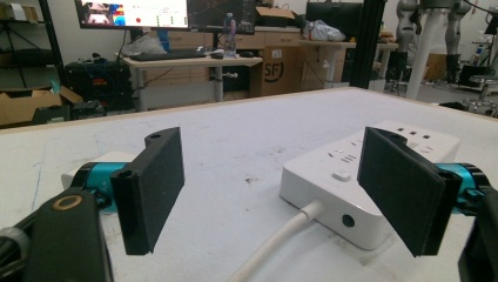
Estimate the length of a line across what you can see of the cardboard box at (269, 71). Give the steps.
Actual span ≈ 56.9 cm
Edges: (251, 70), (301, 73)
Span in pixels = √((301 - 251)² + (73 - 70)²) = 50 px
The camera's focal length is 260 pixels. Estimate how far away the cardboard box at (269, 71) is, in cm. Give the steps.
Distance = focal length · actual span / span in pixels = 260 · 56.9 / 50 = 295.9 cm
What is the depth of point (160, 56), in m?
1.418
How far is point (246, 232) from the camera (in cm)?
18.4
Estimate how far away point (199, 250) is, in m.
0.167
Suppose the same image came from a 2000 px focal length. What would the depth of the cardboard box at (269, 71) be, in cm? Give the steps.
Distance = focal length · actual span / span in pixels = 2000 · 56.9 / 50 = 2276.0 cm
